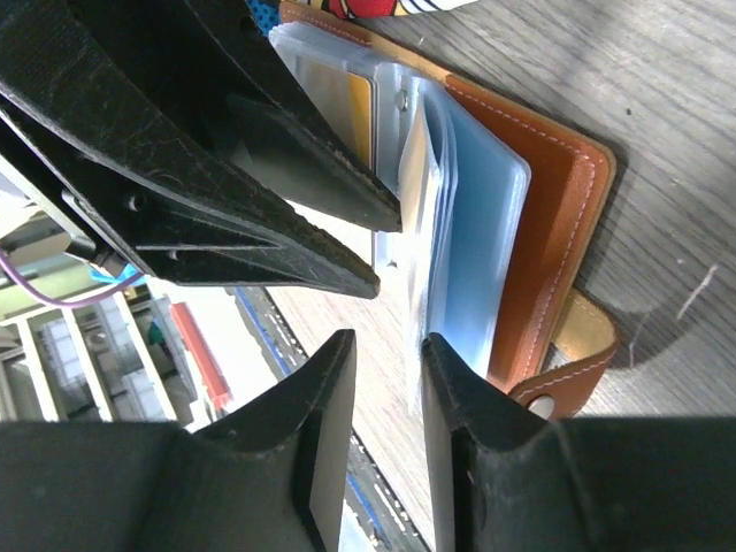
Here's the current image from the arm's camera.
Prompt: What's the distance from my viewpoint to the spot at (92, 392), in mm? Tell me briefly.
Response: Somewhere near 3794 millimetres.

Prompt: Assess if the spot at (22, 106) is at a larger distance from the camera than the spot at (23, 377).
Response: no

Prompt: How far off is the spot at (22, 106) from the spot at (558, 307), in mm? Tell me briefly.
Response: About 133 millimetres apart.

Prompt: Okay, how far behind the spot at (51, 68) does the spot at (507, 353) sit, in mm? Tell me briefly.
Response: It's 52 millimetres farther away.

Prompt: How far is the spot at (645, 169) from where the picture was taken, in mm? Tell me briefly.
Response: The camera is 106 millimetres from the spot at (645, 169).

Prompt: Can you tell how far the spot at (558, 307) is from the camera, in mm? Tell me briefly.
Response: Its depth is about 136 millimetres.

